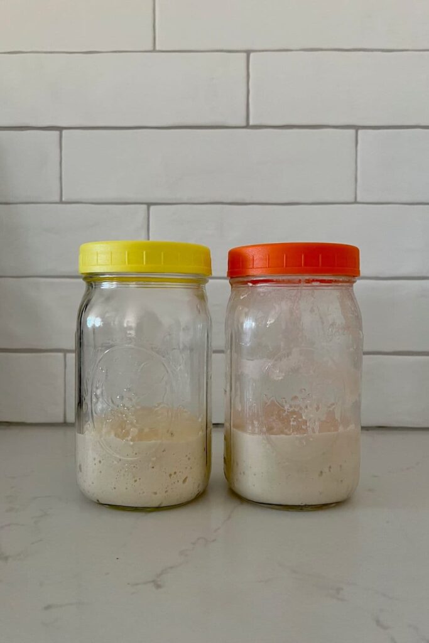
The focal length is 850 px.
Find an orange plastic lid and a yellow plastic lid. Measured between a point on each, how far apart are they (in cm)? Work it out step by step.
Orange plastic lid: at (293, 260), depth: about 57.3 cm
Yellow plastic lid: at (143, 258), depth: about 56.7 cm
Gap in the image plane: about 10.1 cm
Depth gap = 57.3 - 56.7 = 0.6 cm
Total distance = sqrt(gap in the image plane^2 + depth gap^2) = sqrt(10.1^2 + 0.6^2) = 10.1 cm
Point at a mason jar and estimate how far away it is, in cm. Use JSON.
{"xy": [143, 374], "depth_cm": 59.7}
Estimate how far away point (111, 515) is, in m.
0.582
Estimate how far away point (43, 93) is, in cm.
80.0
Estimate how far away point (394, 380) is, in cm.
80.8
